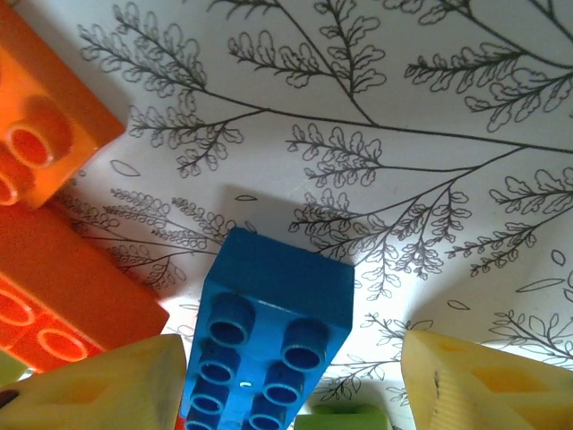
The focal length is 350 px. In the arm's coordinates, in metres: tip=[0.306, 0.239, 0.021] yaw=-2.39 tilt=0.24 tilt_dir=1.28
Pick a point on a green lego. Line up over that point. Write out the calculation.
Green lego: at (364, 417)
Going straight down, the gripper lands at: (293, 347)
Offset right in the picture ≈ 0.023 m
Offset up in the picture ≈ -0.037 m
Picture right, in the arm's axes = (cos(yaw), sin(yaw)) = (cos(-2.39), sin(-2.39)) = (-0.731, -0.683)
Picture up, in the arm's axes = (-sin(yaw), cos(yaw)) = (0.683, -0.731)
Move = offset right * picture right + offset up * picture up = 0.023 * (-0.731, -0.683) + (-0.037) * (0.683, -0.731) = (-0.042, 0.011) m
New position = tip + move = (0.306, 0.239) + (-0.042, 0.011) = (0.264, 0.250) m
Length of the move = sqrt((-0.042)^2 + 0.011^2) = 0.043 m
Lined up before moving (within 0.02 m)? 0.043 >= 0.02, so no
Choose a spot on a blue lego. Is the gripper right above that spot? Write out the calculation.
Blue lego: at (273, 326)
Going straight down, the gripper lands at: (293, 347)
Offset right in the picture ≈ -0.001 m
Offset up in the picture ≈ 0.022 m
Picture right, in the arm's axes = (cos(yaw), sin(yaw)) = (cos(-2.39), sin(-2.39)) = (-0.731, -0.683)
Picture up, in the arm's axes = (-sin(yaw), cos(yaw)) = (0.683, -0.731)
Move = offset right * picture right + offset up * picture up = -0.001 * (-0.731, -0.683) + 0.022 * (0.683, -0.731) = (0.016, -0.015) m
New position = tip + move = (0.306, 0.239) + (0.016, -0.015) = (0.322, 0.224) m
Length of the move = sqrt(0.016^2 + (-0.015)^2) = 0.022 m
Lined up (within 0.02 m)? 0.022 >= 0.02, so no
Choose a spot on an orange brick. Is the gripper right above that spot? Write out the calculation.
Orange brick: at (55, 123)
Going straight down, the gripper lands at: (293, 347)
Offset right in the picture ≈ -0.044 m
Offset up in the picture ≈ 0.060 m
Picture right, in the arm's axes = (cos(yaw), sin(yaw)) = (cos(-2.39), sin(-2.39)) = (-0.731, -0.683)
Picture up, in the arm's axes = (-sin(yaw), cos(yaw)) = (0.683, -0.731)
Move = offset right * picture right + offset up * picture up = -0.044 * (-0.731, -0.683) + 0.060 * (0.683, -0.731) = (0.073, -0.014) m
New position = tip + move = (0.306, 0.239) + (0.073, -0.014) = (0.379, 0.225) m
Length of the move = sqrt(0.073^2 + (-0.014)^2) = 0.074 m
Lined up (within 0.02 m)? 0.074 >= 0.02, so no
